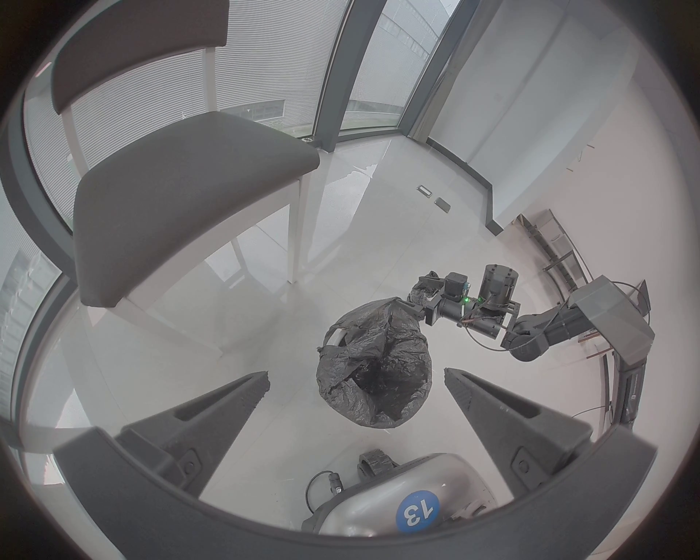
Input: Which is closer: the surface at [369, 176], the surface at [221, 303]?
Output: surface at [221, 303]
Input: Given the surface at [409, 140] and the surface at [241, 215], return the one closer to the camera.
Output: surface at [241, 215]
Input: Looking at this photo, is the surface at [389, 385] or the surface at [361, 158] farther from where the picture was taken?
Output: surface at [361, 158]
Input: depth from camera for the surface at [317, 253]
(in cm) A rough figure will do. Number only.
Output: 72
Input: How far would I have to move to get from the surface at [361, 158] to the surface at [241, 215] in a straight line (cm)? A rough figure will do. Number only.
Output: 132
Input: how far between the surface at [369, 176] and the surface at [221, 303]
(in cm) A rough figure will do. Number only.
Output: 110
